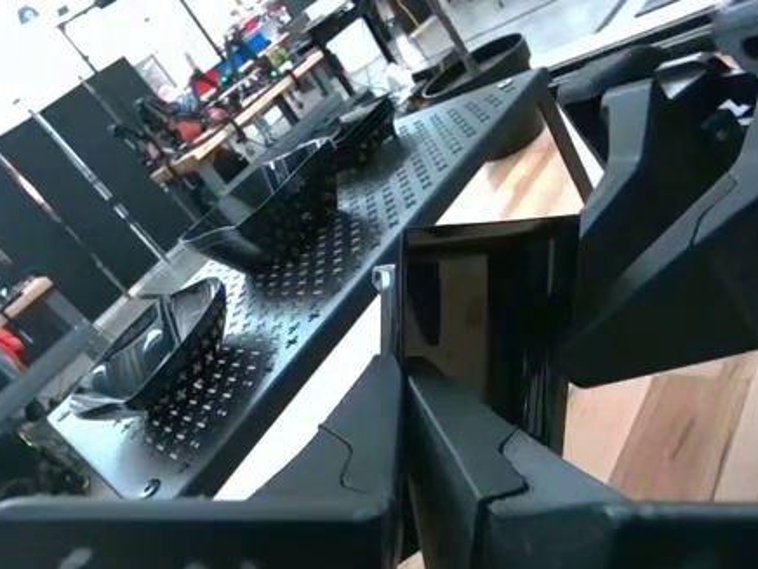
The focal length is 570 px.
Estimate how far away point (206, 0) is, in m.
3.741
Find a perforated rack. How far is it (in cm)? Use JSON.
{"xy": [296, 303], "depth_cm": 27.1}
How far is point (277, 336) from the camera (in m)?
0.255
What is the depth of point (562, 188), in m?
0.498
